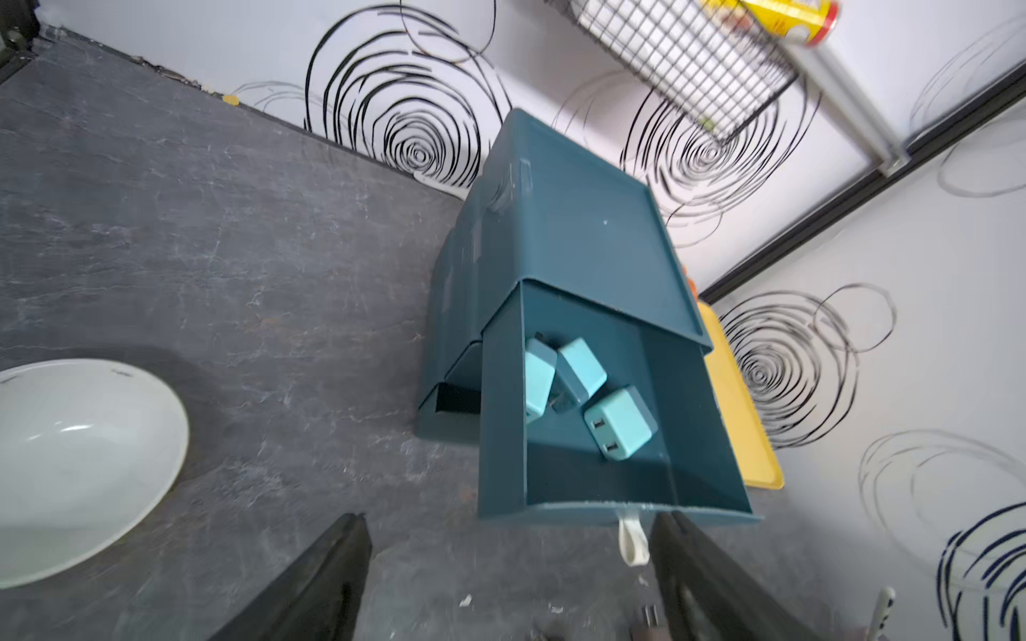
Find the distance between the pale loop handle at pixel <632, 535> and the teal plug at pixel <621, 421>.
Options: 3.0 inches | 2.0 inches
3.0 inches

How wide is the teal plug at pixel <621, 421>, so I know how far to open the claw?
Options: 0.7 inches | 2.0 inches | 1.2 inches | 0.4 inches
2.0 inches

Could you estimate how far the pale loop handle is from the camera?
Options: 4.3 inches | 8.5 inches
8.5 inches

